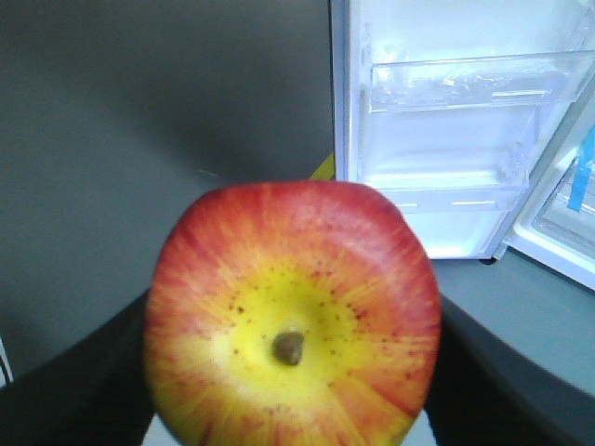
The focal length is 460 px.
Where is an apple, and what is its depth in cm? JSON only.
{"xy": [292, 324], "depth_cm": 10.0}
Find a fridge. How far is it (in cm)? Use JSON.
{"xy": [463, 101], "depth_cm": 61.0}
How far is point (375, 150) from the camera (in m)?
0.796
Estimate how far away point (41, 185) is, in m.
1.507
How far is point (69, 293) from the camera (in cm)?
128.3
